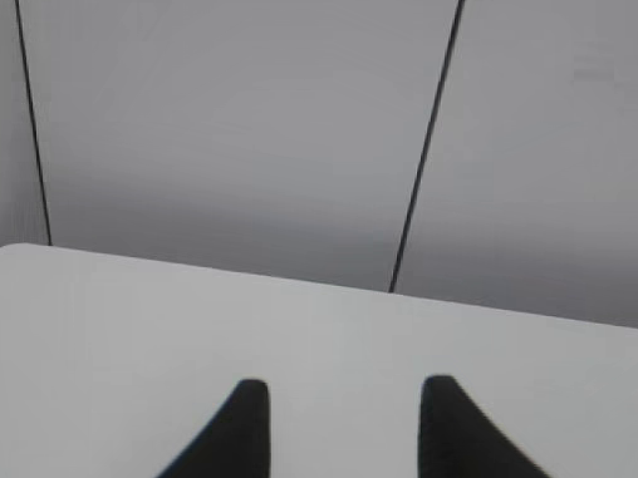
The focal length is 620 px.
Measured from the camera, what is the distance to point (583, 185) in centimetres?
55.2

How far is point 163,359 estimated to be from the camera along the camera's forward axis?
0.460m

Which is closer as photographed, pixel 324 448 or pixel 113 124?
pixel 324 448

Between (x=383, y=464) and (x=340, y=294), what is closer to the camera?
(x=383, y=464)

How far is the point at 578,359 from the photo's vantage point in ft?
1.644

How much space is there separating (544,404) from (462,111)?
244 millimetres

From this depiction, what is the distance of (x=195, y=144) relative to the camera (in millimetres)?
546

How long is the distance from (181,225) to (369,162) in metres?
0.189

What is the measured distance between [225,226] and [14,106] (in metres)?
0.206

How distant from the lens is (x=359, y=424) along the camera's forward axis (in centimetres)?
42.6

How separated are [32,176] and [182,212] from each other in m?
0.139

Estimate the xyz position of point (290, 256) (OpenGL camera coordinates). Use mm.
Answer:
(-27, -17, -601)

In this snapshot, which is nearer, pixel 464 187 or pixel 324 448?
pixel 324 448

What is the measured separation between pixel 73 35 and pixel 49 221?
18.3cm

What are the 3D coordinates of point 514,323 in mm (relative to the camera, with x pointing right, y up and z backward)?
(169, -73, -531)

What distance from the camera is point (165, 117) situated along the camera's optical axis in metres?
0.535

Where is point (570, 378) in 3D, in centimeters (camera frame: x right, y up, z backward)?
(19.7, -10.9, -48.3)

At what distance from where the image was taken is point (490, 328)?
523 mm

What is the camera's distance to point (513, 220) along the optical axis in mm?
569

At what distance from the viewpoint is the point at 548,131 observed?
0.528 m

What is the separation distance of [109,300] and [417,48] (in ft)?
1.050
